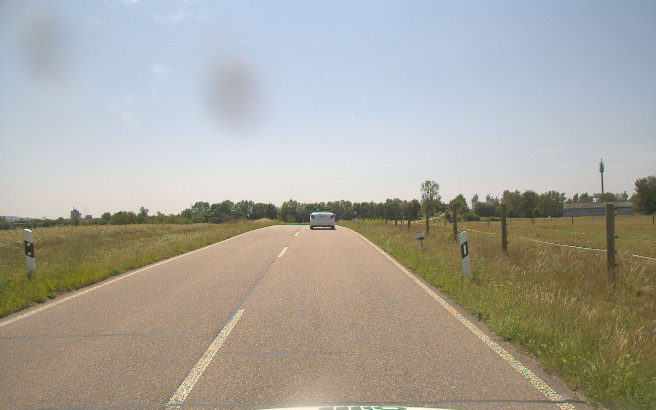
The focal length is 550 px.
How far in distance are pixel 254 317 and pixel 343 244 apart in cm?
1313

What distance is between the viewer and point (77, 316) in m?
7.45

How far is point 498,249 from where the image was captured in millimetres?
13795

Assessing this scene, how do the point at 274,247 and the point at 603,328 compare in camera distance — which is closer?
the point at 603,328

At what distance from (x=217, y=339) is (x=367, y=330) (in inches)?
69.2

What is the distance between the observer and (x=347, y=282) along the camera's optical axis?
10.5m

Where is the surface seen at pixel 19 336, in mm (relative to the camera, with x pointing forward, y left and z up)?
(6421, 3658, -1492)

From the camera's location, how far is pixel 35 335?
646cm

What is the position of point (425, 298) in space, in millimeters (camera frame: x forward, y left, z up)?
(8857, -1487, -1487)

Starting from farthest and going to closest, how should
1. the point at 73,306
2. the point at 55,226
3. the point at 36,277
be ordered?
the point at 55,226 > the point at 36,277 > the point at 73,306

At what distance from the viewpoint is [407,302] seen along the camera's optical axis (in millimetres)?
8435

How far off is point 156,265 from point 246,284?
14.2ft

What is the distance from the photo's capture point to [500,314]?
698 centimetres

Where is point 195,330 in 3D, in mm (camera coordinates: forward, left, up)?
(6596, 1649, -1466)

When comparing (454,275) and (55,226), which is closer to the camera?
(454,275)

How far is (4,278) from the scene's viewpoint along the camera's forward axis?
9.61m

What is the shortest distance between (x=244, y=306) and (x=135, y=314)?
1.50m

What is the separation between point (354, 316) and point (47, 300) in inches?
197

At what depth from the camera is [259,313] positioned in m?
7.53

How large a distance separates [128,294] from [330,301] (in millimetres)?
3483

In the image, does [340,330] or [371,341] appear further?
[340,330]

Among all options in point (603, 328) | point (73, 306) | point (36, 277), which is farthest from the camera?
point (36, 277)

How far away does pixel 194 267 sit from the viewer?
43.1 ft
